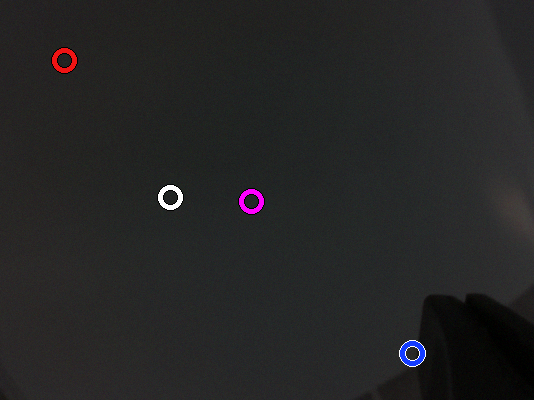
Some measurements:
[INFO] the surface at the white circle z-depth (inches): 7.7
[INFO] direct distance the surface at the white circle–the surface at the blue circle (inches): 4.9
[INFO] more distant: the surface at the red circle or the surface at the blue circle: surface at the blue circle
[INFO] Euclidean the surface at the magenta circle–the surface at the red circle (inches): 3.4
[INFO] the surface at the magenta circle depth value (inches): 8.0
